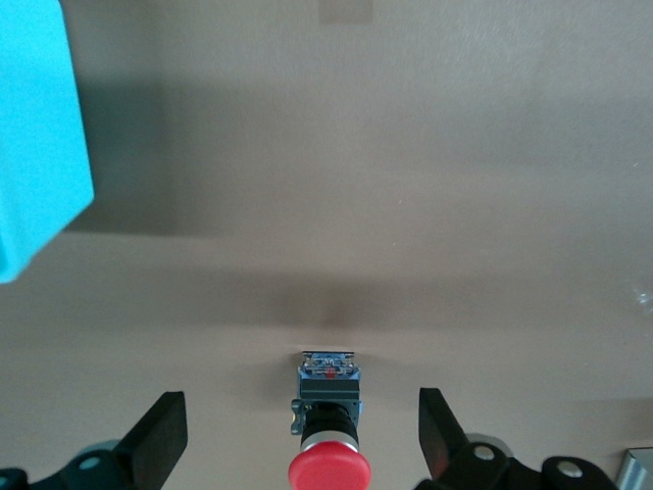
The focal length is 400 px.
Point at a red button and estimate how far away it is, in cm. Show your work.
Position in the image: (330, 467)
Opposite edges: (290, 465), (369, 465)
Span in pixels = 369 - 290 = 79 px
Real span: about 3.7 cm
Distance from the camera = focal length * real span / span in pixels = 400 * 3.7 / 79 = 18.7 cm
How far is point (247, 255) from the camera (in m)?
0.216
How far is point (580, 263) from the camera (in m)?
0.229
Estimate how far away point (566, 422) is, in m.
0.279
